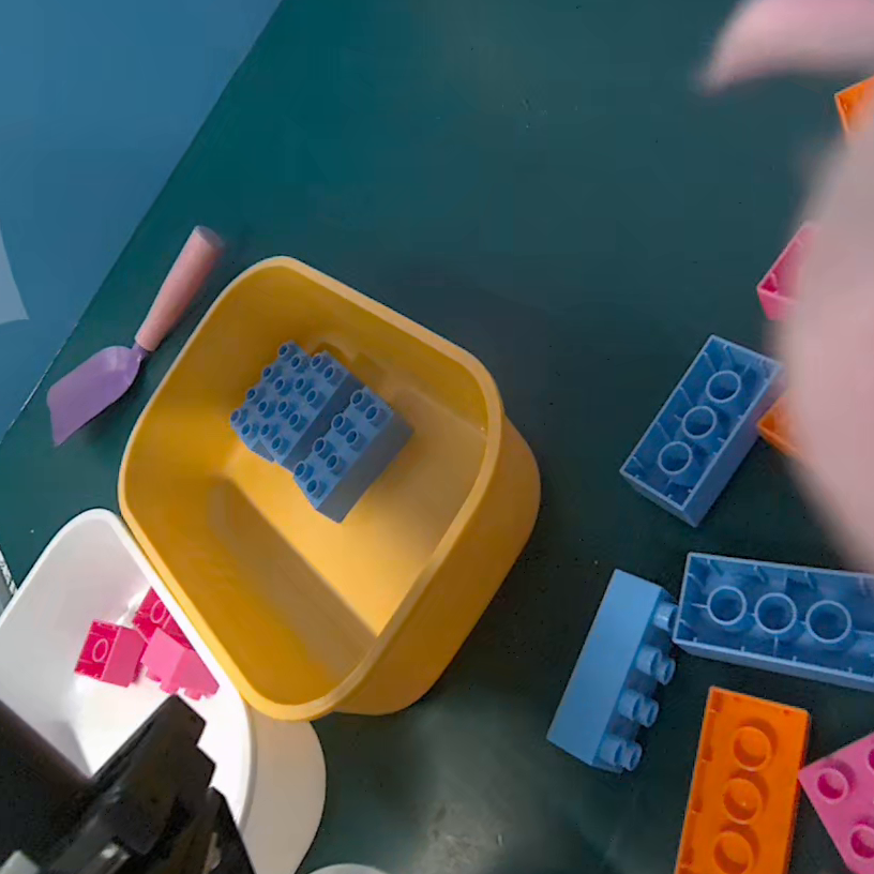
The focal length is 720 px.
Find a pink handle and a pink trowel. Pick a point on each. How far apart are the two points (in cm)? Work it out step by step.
Pink handle: pixel (198, 254), depth ≈ 55.7 cm
Pink trowel: pixel (91, 388), depth ≈ 59.0 cm
Offset in the image plane ≈ 13.5 cm
Depth offset = 59.0 - 55.7 = 3.3 cm
Straight-line distance = √(offset in the image plane² + depth offset²) = √(13.5² + 3.3²) = 13.9 cm
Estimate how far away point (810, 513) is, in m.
0.27
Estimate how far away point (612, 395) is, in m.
0.33
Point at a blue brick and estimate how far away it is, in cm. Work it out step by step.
Pixel: (691, 451)
Edge pixels: (656, 502), (756, 354)
Apparent size = √((756 - 656)² + (502 - 354)²) = 179 px
Real size ≈ 6.7 cm
Distance from the camera = focal length · real size / apparent size = 720 · 6.7 / 179 = 26.9 cm
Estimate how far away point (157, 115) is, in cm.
68.8
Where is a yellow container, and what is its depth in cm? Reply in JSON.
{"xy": [333, 612], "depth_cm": 37.4}
